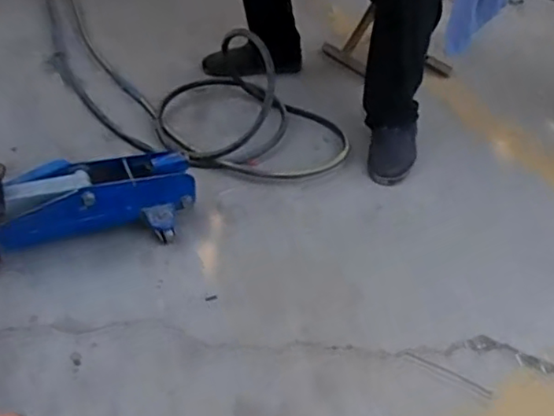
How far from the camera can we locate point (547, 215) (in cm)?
128.9

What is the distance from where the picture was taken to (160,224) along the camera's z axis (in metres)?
1.100

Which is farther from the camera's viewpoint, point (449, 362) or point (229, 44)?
point (229, 44)

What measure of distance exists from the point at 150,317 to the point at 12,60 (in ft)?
3.056

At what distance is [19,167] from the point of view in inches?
49.32

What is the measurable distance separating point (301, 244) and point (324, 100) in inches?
19.72

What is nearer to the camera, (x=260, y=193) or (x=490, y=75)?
(x=260, y=193)

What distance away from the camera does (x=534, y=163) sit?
4.674 ft

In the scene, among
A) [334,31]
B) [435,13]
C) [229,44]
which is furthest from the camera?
[334,31]

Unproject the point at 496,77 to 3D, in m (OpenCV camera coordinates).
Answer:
(0.659, -0.389, 1.837)

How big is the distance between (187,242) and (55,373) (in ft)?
1.122

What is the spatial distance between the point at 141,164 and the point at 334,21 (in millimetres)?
1072

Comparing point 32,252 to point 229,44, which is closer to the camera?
point 32,252

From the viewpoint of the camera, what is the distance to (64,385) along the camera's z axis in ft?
2.837

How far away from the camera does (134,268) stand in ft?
3.528

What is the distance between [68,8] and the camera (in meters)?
1.776

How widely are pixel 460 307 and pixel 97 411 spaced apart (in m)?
0.622

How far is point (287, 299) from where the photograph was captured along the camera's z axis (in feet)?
3.439

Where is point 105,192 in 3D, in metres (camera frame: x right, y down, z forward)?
(-0.298, -0.026, 1.063)

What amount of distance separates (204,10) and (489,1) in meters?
0.990

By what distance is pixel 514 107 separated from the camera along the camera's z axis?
1.734 metres

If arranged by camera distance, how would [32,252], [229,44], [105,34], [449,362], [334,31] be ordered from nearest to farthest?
1. [449,362]
2. [32,252]
3. [229,44]
4. [105,34]
5. [334,31]

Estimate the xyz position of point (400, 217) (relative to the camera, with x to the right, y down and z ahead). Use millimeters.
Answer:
(249, 20, 1225)
